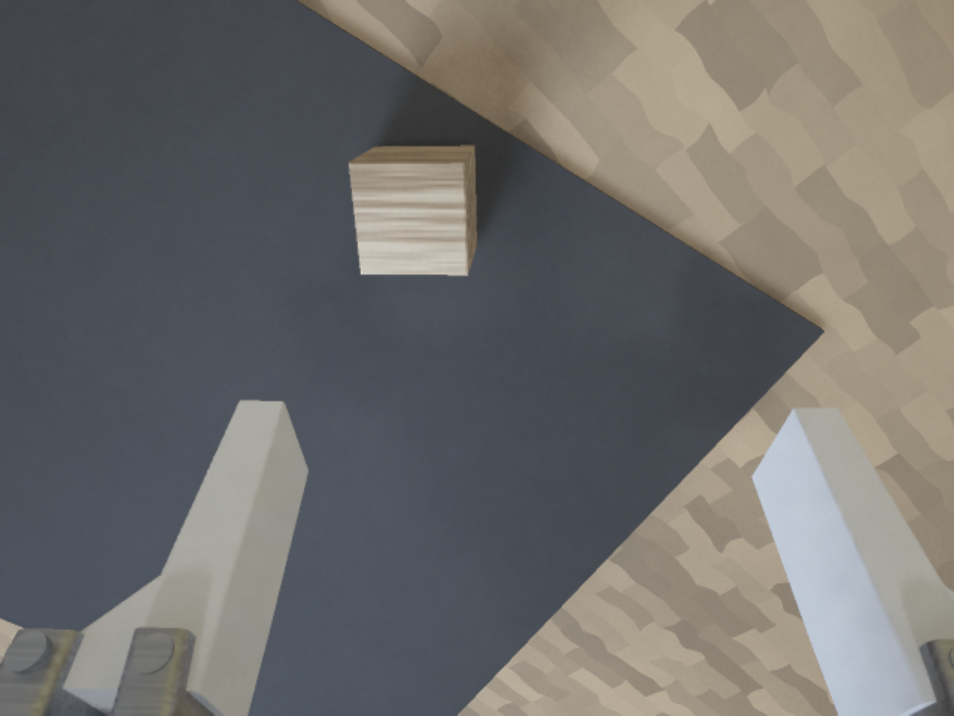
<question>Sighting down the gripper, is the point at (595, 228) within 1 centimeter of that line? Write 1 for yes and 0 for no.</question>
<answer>0</answer>
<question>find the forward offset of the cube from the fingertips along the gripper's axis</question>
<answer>Roughly 6.4 centimeters</answer>
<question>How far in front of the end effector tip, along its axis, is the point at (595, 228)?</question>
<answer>Roughly 8.4 centimeters</answer>
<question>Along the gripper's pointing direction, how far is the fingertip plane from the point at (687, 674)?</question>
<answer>Roughly 1.8 centimeters</answer>
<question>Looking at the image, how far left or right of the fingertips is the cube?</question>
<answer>Left: 2.6 centimeters</answer>
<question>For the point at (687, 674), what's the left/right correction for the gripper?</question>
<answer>Right: 8.1 centimeters</answer>
